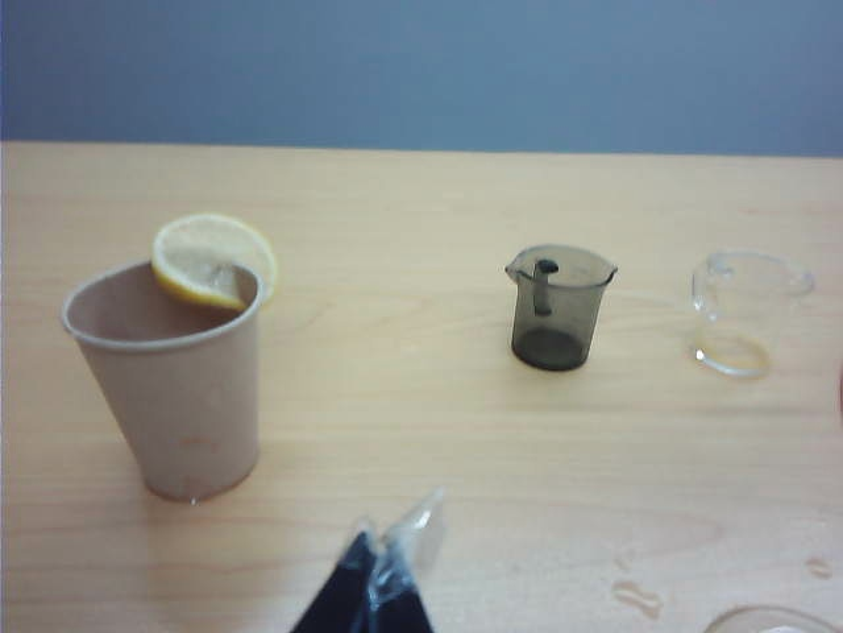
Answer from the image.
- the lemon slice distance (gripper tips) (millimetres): 214
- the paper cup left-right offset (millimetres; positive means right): -89
